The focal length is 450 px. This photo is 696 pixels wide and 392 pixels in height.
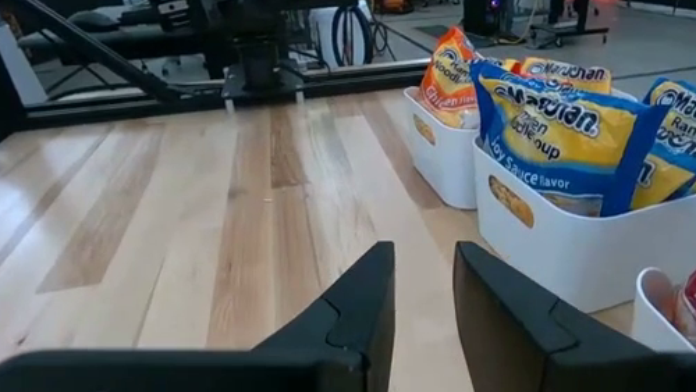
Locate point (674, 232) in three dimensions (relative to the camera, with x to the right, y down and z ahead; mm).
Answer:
(209, 24, 270)

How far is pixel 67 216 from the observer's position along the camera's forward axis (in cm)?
44.0

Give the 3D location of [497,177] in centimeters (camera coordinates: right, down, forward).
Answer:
(10.8, -1.4, 31.7)

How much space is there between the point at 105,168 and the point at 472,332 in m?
0.535

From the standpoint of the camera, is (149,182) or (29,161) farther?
(29,161)

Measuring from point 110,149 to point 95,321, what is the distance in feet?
1.089

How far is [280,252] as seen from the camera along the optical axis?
37.1cm

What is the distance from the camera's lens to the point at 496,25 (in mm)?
3201

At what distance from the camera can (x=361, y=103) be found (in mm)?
698

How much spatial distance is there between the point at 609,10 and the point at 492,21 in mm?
1311

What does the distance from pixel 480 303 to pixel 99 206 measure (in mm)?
455

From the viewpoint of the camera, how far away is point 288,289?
0.329 m

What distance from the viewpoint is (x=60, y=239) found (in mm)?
406

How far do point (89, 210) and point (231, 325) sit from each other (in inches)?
9.26

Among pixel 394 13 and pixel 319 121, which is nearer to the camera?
pixel 319 121

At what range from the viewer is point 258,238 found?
0.391 metres

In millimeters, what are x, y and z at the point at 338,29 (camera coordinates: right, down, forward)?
(-24, -481, 1290)

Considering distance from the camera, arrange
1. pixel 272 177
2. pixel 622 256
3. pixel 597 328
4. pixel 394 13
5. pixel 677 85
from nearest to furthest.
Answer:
pixel 597 328, pixel 622 256, pixel 677 85, pixel 272 177, pixel 394 13

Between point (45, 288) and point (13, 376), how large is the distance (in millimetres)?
374

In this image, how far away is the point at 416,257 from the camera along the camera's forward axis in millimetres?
353

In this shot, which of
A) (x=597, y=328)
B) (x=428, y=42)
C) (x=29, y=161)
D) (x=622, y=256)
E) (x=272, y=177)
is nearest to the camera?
(x=597, y=328)

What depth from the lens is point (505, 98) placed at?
0.310 m

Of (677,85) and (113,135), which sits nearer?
(677,85)
